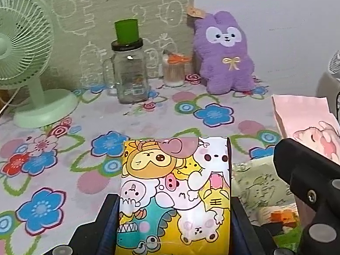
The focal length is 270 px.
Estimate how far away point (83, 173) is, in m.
0.425
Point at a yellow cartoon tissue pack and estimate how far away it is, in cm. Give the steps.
Location: (174, 202)
Opposite edges: (118, 220), (231, 220)
Size in the image = 231 - 118 = 113 px
Physical size ~ 4.4 cm
Distance from the camera = focal length * physical size / size in the image = 270 * 4.4 / 113 = 10.5 cm
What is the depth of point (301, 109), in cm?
12.8
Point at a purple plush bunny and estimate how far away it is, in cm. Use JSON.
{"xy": [224, 53], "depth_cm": 60.2}
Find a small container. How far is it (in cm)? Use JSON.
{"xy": [177, 69], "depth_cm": 64.7}
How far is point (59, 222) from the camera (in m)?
0.339
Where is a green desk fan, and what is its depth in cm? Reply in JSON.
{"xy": [6, 48], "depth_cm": 41.3}
